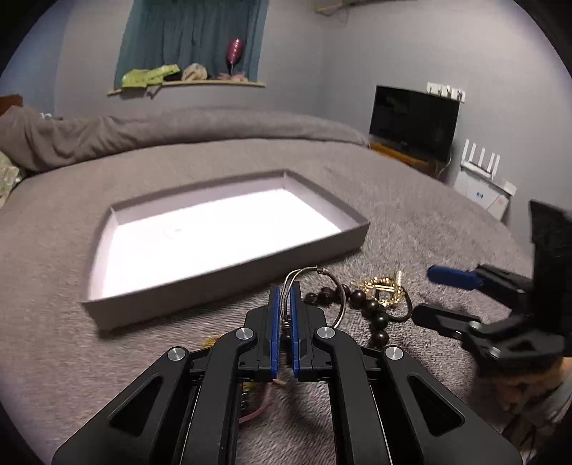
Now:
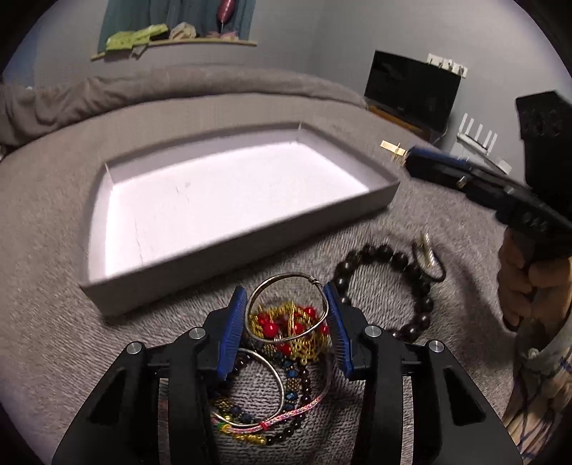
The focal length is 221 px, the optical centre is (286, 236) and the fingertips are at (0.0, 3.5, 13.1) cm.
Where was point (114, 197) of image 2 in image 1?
[117, 235]
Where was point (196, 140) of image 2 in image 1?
[192, 189]
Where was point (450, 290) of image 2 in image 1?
[416, 329]
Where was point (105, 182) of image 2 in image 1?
[111, 222]
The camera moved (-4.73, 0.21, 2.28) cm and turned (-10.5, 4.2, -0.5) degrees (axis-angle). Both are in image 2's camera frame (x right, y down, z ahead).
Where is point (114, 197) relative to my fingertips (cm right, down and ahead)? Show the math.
Same point in image 1: (117, 235)
Lens distortion: too large to triangulate
Estimated depth: about 18.8 cm
Right of the camera: about -19.2 cm
Down from the camera: about -4.4 cm
From the fingertips = (right, down, depth) - fingertips = (-19.2, -4.4, 18.8) - (0.0, 3.5, 13.1) = (-19.2, -7.9, 5.7) cm
Is that point where the fingertips would close? no
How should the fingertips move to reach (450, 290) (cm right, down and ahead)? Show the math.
Same point in image 1: (416, 329)
Lens distortion: too large to triangulate
Estimated depth: about 16.0 cm
Right of the camera: about 15.4 cm
Down from the camera: about 5.1 cm
From the fingertips = (right, down, depth) - fingertips = (15.4, 5.1, 16.0) - (0.0, 3.5, 13.1) = (15.4, 1.6, 2.9) cm
Is that point where the fingertips would close? no
